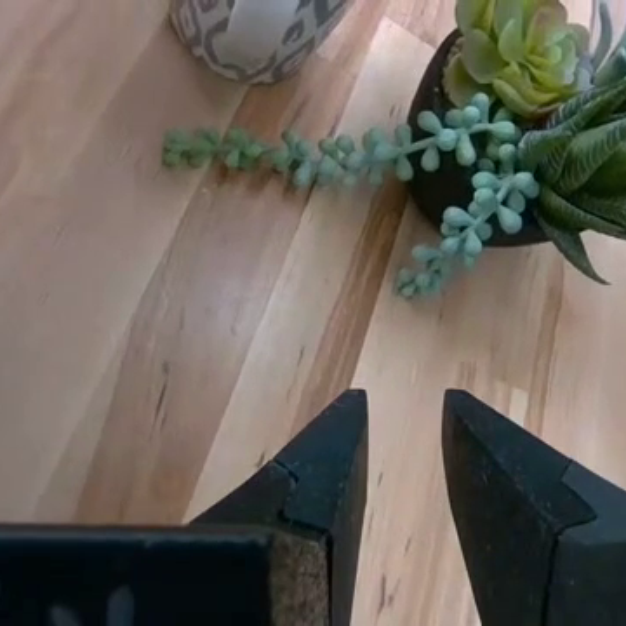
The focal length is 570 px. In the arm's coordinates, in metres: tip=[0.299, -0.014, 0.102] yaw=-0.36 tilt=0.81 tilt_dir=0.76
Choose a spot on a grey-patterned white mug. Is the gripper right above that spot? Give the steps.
Grey-patterned white mug: at (242, 26)
Going straight down, the gripper lands at: (262, 469)
Error right in the picture: about -0.032 m
Error up in the picture: about 0.140 m
Picture right, in the arm's axes = (cos(yaw), sin(yaw)) = (cos(-0.36), sin(-0.36)) = (0.936, -0.352)
Picture up, in the arm's axes = (-sin(yaw), cos(yaw)) = (0.352, 0.936)
Move = error right * picture right + error up * picture up = -0.032 * (0.936, -0.352) + 0.140 * (0.352, 0.936) = (0.019, 0.142) m
New position = tip + move = (0.299, -0.014) + (0.019, 0.142) = (0.318, 0.128) m
Length of the move = sqrt(0.019^2 + 0.142^2) = 0.143 m
Lined up (within 0.02 m)? 0.143 >= 0.02, so no
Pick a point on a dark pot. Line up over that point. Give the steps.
Dark pot: at (439, 188)
Going straight down, the gripper lands at: (262, 469)
Error right in the picture: about 0.059 m
Error up in the picture: about 0.115 m
Picture right, in the arm's axes = (cos(yaw), sin(yaw)) = (cos(-0.36), sin(-0.36)) = (0.936, -0.352)
Picture up, in the arm's axes = (-sin(yaw), cos(yaw)) = (0.352, 0.936)
Move = error right * picture right + error up * picture up = 0.059 * (0.936, -0.352) + 0.115 * (0.352, 0.936) = (0.096, 0.087) m
New position = tip + move = (0.299, -0.014) + (0.096, 0.087) = (0.395, 0.073) m
Length of the move = sqrt(0.096^2 + 0.087^2) = 0.130 m
Lined up already (within 0.02 m)? 0.130 >= 0.02, so no
